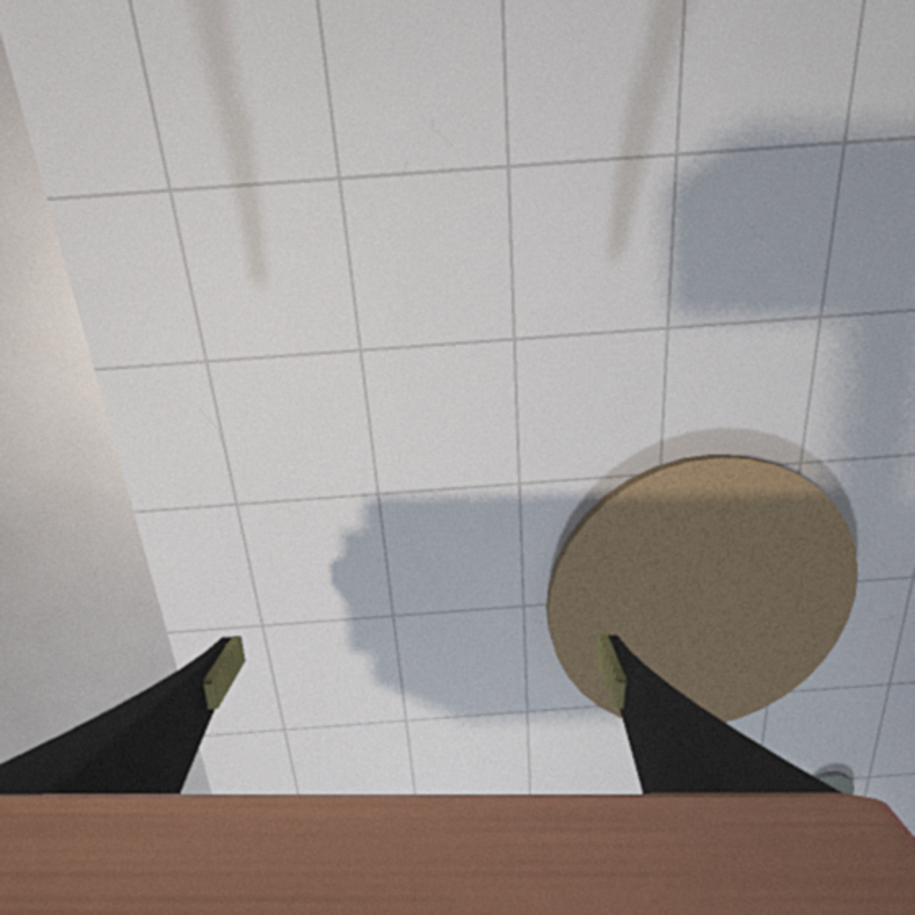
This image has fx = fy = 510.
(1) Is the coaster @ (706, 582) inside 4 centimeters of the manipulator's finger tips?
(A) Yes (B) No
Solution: B
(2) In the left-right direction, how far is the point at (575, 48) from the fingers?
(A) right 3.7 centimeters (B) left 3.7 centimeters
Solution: A
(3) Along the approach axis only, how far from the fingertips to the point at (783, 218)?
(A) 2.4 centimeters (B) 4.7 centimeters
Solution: B
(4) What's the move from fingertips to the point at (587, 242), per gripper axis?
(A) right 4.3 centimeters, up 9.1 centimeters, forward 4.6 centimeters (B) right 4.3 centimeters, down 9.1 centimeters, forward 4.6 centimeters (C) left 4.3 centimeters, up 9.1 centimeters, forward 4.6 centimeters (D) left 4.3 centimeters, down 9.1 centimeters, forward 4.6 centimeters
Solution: A
